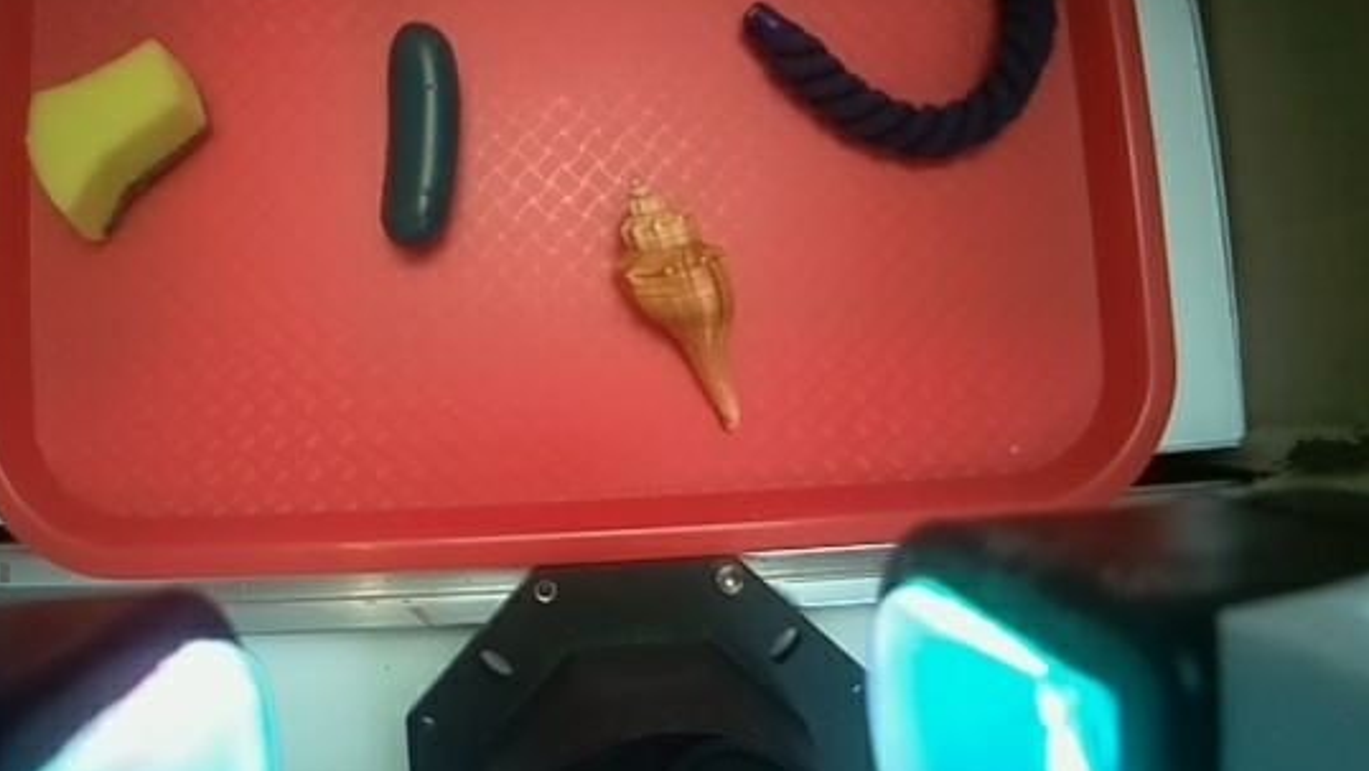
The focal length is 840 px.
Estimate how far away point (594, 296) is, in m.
0.295
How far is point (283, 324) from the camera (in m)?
0.292
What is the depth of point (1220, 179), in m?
0.310
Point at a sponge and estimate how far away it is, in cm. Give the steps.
Pixel: (108, 128)
Edge pixels: (47, 189), (175, 61)
Size in pixels = √((175 - 47)² + (189 - 61)²) = 181 px
Physical size ≈ 6.2 cm
Depth = focal length × physical size / size in pixels = 840 × 6.2 / 181 = 28.8 cm
